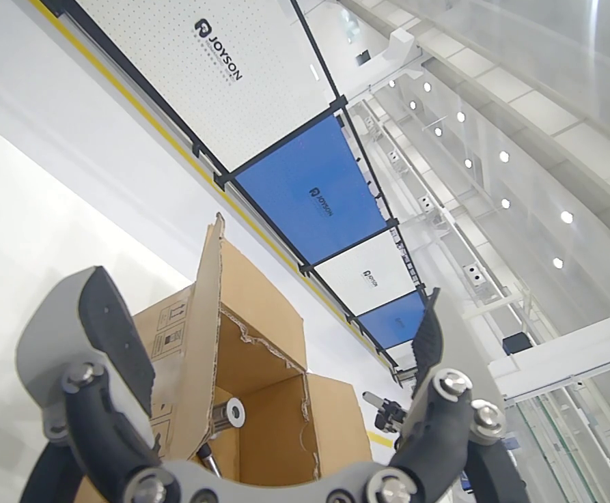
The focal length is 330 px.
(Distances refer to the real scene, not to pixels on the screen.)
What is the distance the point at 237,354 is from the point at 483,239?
755.2cm

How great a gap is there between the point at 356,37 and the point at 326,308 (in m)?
5.85

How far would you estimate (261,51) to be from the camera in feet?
7.06

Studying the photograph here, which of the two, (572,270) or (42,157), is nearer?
(42,157)

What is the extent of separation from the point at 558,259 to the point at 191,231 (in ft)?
22.14

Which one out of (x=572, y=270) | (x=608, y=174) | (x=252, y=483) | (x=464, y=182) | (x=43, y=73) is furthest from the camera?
(x=464, y=182)

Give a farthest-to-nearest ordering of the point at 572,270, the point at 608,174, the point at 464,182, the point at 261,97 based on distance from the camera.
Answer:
the point at 464,182
the point at 572,270
the point at 608,174
the point at 261,97

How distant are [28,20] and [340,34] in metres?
6.51

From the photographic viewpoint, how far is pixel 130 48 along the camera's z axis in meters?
1.95

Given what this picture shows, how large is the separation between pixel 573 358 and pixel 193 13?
19.988ft

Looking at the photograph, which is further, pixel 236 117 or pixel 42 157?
pixel 236 117

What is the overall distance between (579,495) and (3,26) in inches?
353.31

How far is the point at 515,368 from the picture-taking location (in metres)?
5.11

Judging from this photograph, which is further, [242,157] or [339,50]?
[339,50]

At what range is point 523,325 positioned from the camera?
6173 mm

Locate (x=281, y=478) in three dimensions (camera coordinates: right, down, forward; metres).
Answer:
(-0.037, 0.375, 0.503)

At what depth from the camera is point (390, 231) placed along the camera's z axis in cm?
343.4

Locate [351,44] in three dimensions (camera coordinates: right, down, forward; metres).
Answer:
(0.911, -4.142, 6.806)

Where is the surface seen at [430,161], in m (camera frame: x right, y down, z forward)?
(2.776, -2.007, 7.708)

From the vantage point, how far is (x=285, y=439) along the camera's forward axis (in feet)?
1.77

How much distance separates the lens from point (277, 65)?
87.50 inches

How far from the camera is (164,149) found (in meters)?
2.14

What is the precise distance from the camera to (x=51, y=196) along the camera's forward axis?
0.45 meters
